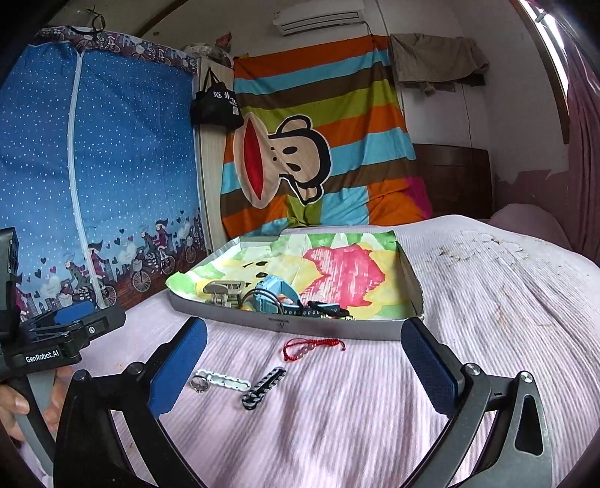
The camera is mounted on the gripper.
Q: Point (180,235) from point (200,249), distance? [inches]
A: 8.5 inches.
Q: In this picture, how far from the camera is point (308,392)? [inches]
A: 7.1 inches.
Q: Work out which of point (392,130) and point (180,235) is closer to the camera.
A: Point (180,235).
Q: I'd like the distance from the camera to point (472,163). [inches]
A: 48.2 inches.
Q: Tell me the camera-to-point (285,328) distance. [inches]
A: 10.1 inches.
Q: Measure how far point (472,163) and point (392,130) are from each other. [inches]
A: 25.6 inches.
